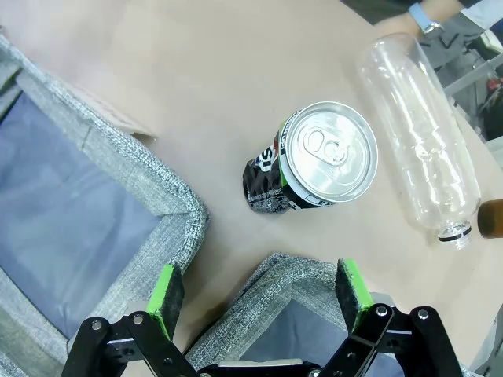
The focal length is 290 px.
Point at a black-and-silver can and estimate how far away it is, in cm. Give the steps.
Location: (318, 162)
Edges: (302, 110), (315, 206)
Span in pixels = √((315 - 302)² + (206 - 110)²) = 97 px
Real span ≈ 5.0 cm
Distance = focal length · real span / span in pixels = 290 · 5.0 / 97 = 14.9 cm
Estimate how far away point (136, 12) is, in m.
0.270
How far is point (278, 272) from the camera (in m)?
0.183
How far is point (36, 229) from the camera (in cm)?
22.0
